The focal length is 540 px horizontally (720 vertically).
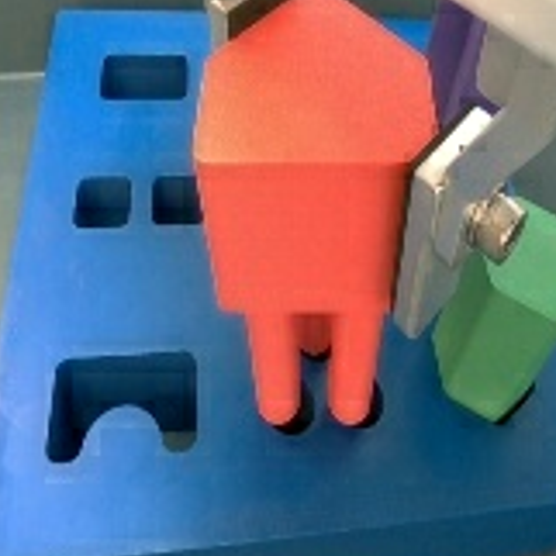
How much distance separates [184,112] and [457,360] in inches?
6.37

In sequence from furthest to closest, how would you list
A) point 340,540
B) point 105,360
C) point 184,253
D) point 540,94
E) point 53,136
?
1. point 53,136
2. point 184,253
3. point 105,360
4. point 340,540
5. point 540,94

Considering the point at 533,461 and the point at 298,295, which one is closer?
the point at 298,295

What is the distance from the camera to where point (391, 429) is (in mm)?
198

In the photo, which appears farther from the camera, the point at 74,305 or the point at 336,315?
the point at 74,305

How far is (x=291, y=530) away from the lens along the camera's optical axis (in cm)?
17.8

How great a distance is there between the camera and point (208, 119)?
12.4cm

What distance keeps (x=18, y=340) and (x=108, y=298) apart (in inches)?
1.34

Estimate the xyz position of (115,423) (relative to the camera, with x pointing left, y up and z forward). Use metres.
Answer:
(0.057, -0.039, 0.193)

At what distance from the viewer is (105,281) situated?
222 mm

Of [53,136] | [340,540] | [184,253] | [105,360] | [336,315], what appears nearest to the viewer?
[336,315]

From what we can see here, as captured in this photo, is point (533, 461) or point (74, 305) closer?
point (533, 461)

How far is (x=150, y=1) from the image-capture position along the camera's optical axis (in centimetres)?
35.4

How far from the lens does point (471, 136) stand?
108 mm

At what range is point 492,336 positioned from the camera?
17.9 centimetres

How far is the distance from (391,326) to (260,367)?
7.6cm

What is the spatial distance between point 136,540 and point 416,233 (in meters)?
0.119

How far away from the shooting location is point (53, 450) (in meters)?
0.194

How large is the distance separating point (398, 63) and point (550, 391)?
0.448 feet

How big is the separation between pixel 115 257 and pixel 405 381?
12.4 cm

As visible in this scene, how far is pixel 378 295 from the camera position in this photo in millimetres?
137

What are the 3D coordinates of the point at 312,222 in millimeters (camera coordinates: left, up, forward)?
(-8, 9, 124)

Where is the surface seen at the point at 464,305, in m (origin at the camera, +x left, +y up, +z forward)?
(-0.067, -0.007, 0.189)
